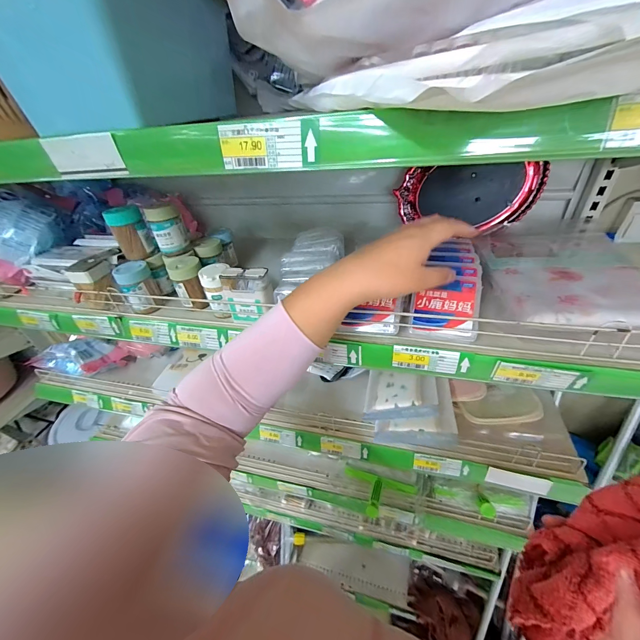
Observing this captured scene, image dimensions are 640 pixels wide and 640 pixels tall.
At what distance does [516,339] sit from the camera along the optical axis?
379 millimetres

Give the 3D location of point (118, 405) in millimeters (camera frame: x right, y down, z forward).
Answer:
(-471, 199, 691)

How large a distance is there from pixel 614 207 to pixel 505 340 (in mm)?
464

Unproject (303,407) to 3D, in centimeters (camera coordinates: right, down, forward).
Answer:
(-3.7, 19.3, 65.4)

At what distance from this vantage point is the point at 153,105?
32.0 cm

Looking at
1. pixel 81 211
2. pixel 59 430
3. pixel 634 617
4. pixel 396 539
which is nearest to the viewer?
pixel 634 617

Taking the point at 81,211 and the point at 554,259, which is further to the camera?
the point at 81,211

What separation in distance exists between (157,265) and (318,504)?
0.809 meters

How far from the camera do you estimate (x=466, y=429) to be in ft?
1.784

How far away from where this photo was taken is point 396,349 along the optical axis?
1.251ft

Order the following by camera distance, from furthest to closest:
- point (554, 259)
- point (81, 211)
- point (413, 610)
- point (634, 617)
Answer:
1. point (413, 610)
2. point (81, 211)
3. point (554, 259)
4. point (634, 617)

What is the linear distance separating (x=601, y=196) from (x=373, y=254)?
0.502 metres

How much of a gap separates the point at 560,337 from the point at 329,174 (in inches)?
28.46

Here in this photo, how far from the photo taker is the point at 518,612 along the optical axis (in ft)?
0.842

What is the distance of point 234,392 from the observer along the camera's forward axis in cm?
30.8

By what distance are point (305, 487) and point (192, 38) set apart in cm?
84.2

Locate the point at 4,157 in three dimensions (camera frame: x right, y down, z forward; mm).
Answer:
(-546, -282, 513)

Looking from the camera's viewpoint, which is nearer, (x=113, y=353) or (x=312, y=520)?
(x=113, y=353)

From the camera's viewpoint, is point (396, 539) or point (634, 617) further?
point (396, 539)

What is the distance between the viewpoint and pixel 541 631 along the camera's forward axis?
0.270m

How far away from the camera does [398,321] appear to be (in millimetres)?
389

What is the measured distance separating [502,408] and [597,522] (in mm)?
274

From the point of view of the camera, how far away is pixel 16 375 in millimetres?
1247
